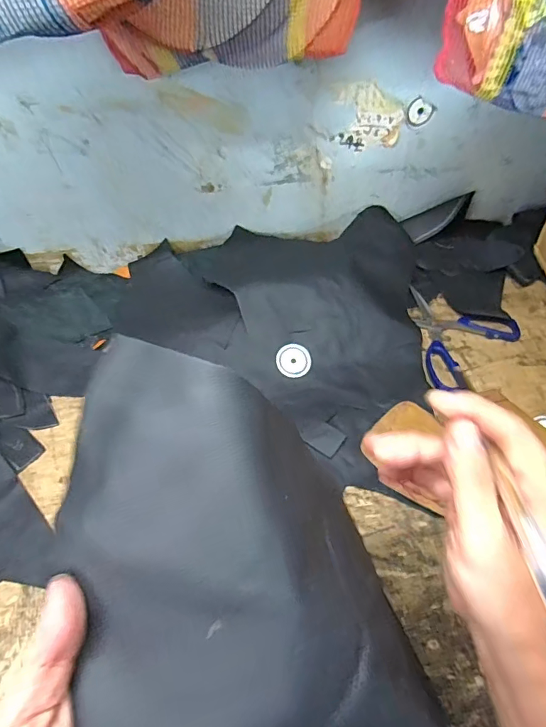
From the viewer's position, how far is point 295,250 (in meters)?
0.62

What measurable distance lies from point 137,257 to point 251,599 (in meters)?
0.56

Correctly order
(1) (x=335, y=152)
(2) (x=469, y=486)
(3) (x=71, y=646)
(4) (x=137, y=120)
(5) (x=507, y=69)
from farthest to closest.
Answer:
1. (1) (x=335, y=152)
2. (4) (x=137, y=120)
3. (5) (x=507, y=69)
4. (2) (x=469, y=486)
5. (3) (x=71, y=646)

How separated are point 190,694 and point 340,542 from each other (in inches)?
3.70

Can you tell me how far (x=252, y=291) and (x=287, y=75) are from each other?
231mm

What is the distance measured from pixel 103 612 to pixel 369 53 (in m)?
0.56

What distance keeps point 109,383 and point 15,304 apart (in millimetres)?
454

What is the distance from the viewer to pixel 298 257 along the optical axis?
60.3 centimetres

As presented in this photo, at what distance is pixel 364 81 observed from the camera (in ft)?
1.70

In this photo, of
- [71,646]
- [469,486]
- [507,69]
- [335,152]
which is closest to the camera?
[71,646]

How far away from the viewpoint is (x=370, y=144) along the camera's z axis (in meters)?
0.57

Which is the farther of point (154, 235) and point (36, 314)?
point (154, 235)

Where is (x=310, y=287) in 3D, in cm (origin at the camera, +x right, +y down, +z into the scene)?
(4.5, -9.1, 55.4)

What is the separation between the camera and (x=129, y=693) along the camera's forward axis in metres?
0.17

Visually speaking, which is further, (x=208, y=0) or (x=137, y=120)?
(x=137, y=120)

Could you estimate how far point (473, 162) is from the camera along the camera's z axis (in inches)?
24.40

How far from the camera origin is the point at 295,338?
21.30 inches

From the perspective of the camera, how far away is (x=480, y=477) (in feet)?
0.65

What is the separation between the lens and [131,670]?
0.17 meters

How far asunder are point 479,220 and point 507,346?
0.21m

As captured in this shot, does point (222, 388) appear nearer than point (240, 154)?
Yes

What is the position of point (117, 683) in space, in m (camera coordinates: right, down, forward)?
(-0.060, 0.123, 0.172)

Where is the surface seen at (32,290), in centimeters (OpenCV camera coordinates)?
(-30.7, -9.3, 60.1)
